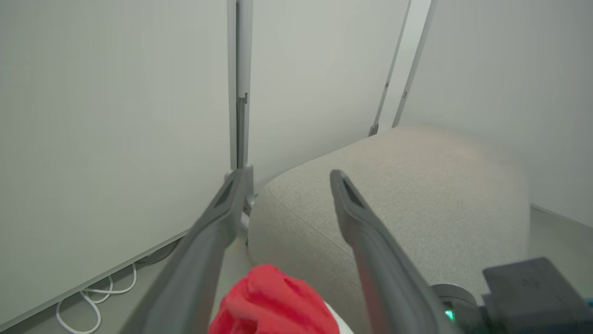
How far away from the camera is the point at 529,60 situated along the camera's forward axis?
0.909 meters

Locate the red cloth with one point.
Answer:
[273,297]

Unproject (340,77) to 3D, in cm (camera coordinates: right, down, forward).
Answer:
(19.8, -36.9, 101.1)

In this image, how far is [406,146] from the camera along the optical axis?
0.795 meters

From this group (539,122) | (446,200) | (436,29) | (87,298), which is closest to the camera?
(446,200)

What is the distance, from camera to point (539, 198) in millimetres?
1018

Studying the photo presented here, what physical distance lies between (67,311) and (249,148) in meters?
0.667

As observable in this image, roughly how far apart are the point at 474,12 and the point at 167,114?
4.382 feet

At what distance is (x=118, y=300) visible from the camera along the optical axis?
59.0 centimetres

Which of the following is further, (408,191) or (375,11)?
(375,11)

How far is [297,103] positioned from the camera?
2.904 ft

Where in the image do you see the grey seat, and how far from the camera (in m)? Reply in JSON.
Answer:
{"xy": [417, 185], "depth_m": 0.565}

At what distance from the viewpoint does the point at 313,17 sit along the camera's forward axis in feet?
2.491

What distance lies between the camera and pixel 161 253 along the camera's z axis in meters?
0.730

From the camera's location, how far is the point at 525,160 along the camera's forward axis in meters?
0.951

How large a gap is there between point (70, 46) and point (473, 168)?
103.7 cm

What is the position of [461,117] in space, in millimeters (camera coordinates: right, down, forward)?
(855, -217, 1147)

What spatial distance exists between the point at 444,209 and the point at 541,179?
3.142 feet

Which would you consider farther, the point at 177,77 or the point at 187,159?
the point at 187,159
